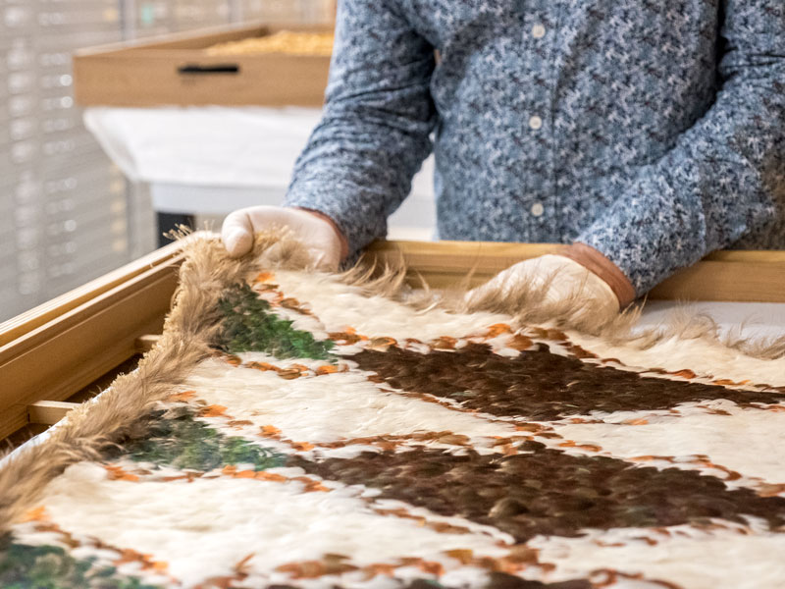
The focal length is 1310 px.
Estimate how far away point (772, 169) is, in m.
1.497
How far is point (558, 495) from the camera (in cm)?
114.9
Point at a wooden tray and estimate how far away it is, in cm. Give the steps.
Pixel: (199, 71)
Opposite edges: (74, 73), (329, 67)
Size in the image = √((329 − 74)² + (73 − 67)²) = 255 px
Actual size ≈ 44.5 cm
Distance from the camera = focal length × actual size / size in the image = 1310 × 44.5 / 255 = 228.6 cm
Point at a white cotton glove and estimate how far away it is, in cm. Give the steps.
Pixel: (553, 284)
Opposite edges: (471, 290), (614, 294)
Size in the image = √((614 − 471)² + (294 − 290)²) = 143 px
Actual size ≈ 15.2 cm
Distance from the camera = focal length × actual size / size in the image = 1310 × 15.2 / 143 = 139.2 cm
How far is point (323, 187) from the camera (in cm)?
151.3
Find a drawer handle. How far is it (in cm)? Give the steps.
Pixel: (209, 69)
Opposite edges: (178, 69), (238, 68)
Size in the image = √((238 − 178)² + (69 − 68)²) = 60 px
Actual size ≈ 10.5 cm
Distance from the camera = focal length × actual size / size in the image = 1310 × 10.5 / 60 = 229.2 cm
